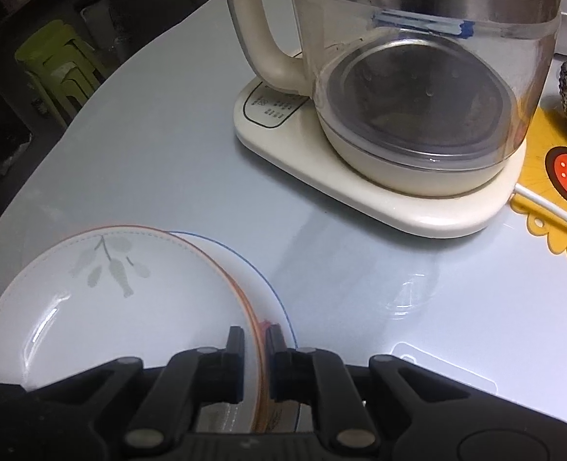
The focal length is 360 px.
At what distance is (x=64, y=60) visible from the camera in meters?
1.178

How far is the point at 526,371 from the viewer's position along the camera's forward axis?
179 millimetres

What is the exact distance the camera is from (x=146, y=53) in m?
0.476

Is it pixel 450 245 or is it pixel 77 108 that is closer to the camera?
pixel 450 245

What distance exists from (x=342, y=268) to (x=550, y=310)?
6.11 inches

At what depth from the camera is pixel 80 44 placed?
122.6 cm

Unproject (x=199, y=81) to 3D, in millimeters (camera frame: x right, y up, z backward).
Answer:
(-98, 180, -398)

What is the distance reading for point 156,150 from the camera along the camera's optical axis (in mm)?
341

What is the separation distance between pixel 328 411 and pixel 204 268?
121 mm

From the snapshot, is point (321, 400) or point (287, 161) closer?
point (321, 400)

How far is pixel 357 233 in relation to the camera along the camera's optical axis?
24.7 centimetres

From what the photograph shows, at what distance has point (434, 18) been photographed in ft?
0.395

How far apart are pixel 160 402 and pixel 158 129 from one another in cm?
34.5

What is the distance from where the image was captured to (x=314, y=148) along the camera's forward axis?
0.249 meters

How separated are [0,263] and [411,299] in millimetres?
439

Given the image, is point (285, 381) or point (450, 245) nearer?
point (285, 381)

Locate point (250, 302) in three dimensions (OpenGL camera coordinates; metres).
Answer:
(-0.015, -0.033, -0.166)
